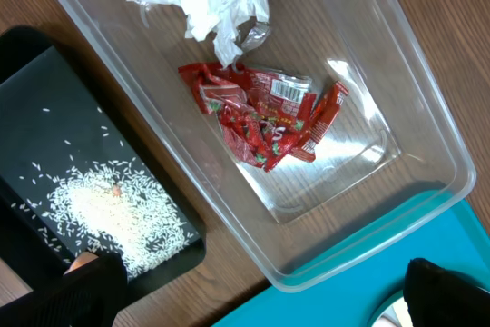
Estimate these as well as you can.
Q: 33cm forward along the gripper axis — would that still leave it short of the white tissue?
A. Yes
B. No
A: B
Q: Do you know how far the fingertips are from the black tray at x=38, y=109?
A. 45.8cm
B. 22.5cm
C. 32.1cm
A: C
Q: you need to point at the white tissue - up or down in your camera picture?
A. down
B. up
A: B
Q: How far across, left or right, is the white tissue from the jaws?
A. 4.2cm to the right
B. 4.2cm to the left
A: B
